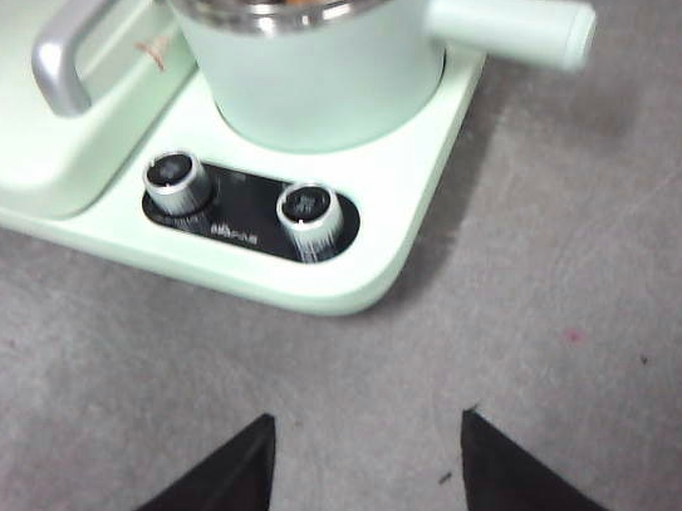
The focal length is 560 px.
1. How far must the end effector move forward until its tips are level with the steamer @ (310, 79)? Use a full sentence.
The approach depth from the fingertips to the steamer @ (310, 79) is about 21 cm.
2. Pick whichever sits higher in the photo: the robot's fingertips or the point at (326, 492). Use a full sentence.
The robot's fingertips are higher in the photo.
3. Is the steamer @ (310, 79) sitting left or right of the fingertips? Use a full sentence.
To center on the steamer @ (310, 79), the arm must translate left.
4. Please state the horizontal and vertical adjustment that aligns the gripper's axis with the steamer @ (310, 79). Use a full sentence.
It's 3 cm left and 7 cm up in the gripper's frame.
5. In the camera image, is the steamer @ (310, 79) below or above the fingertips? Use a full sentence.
In the camera image, the steamer @ (310, 79) is above the fingertips.
